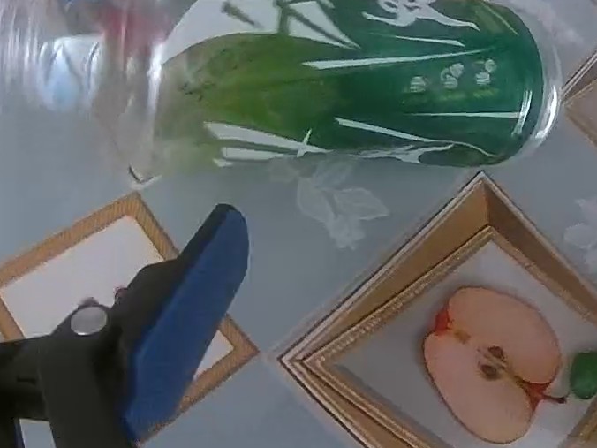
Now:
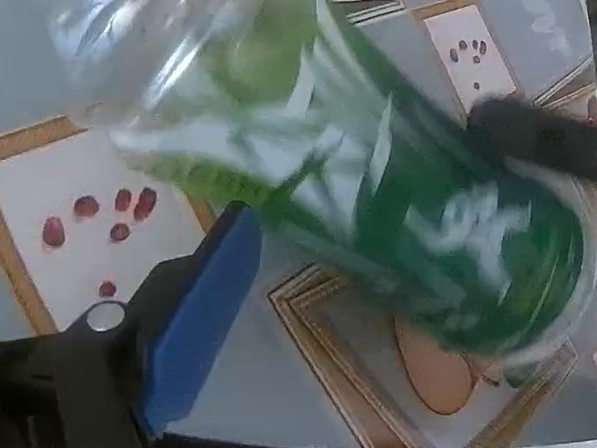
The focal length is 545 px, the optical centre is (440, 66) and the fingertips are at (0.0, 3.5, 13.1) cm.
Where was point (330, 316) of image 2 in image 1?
[350, 368]
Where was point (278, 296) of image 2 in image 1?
[291, 357]
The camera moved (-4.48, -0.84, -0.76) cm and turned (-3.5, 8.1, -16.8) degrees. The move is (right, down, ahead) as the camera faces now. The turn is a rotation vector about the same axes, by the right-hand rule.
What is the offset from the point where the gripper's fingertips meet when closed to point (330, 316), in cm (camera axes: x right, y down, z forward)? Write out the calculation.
Match in image 1: (350, 368)
Lens distortion: too large to triangulate
Estimated depth ≈ 17.5 cm
Right of the camera ≈ -3.9 cm
Down from the camera ≈ 8.8 cm
From the fingertips = (right, down, depth) - fingertips = (-3.9, 8.8, 17.5) - (0.0, 3.5, 13.1) = (-3.9, 5.3, 4.4) cm
Between the fingers? no
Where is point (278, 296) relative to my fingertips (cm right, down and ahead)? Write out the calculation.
Match in image 1: (291, 357)
Lens distortion: too large to triangulate
Estimated depth ≈ 16.3 cm
Right of the camera ≈ -5.4 cm
Down from the camera ≈ 7.6 cm
From the fingertips = (right, down, depth) - fingertips = (-5.4, 7.6, 16.3) - (0.0, 3.5, 13.1) = (-5.4, 4.1, 3.2) cm
Between the fingers? no
